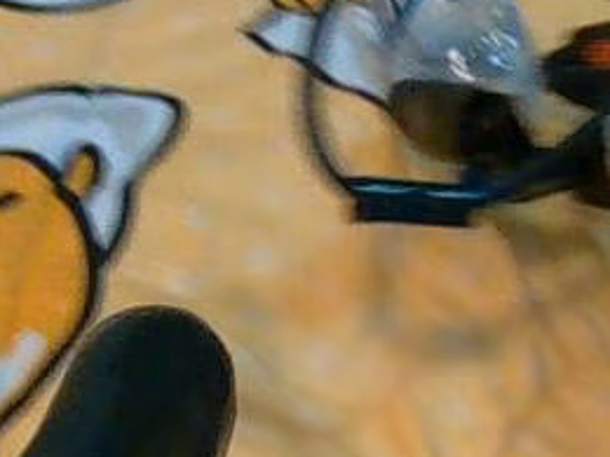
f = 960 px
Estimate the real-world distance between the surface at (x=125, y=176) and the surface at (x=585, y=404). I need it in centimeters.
about 17.7 cm
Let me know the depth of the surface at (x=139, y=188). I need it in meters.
about 0.346 m
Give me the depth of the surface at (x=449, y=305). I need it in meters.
about 0.322 m
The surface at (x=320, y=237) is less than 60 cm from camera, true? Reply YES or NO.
YES
